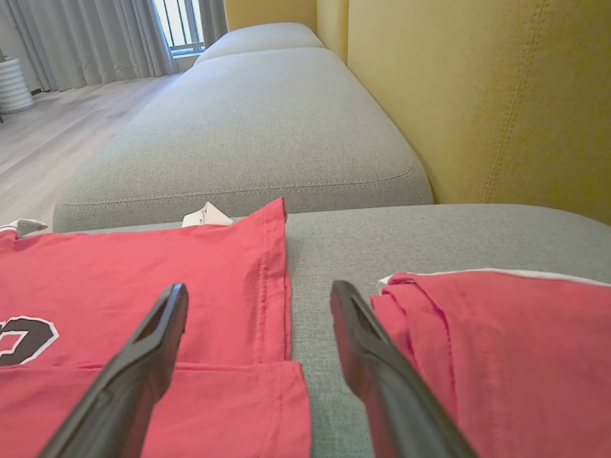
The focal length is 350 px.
Estimate the distance from the camera to the garment at 82,265.
10.0 in
Give the depth of the point at 405,371 relative to the camera.
2.9 in
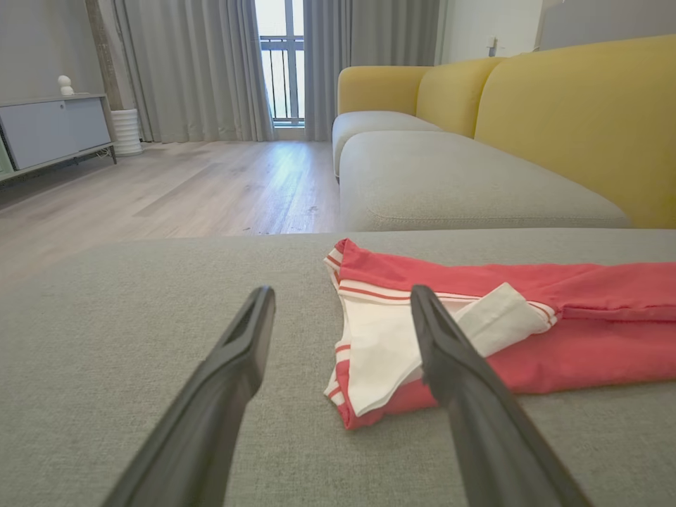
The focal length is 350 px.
Estimate the distance from the camera to the wooden floor at 172,190.
78.8 in
Give the depth of the point at 626,67 relative to the camera.
29.4 in
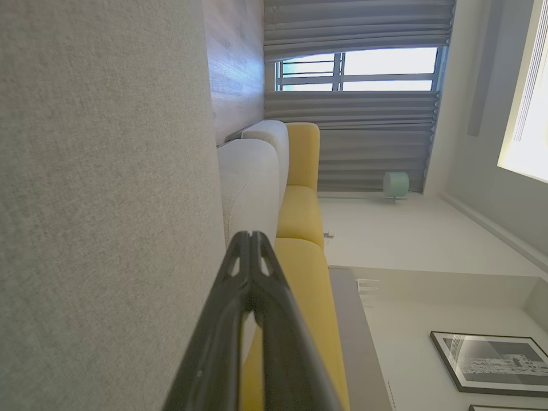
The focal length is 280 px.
Estimate the distance from the camera to the point at 73,247.
6.1 in
Give the depth of the point at 445,159 relative to the camera.
122.6 in
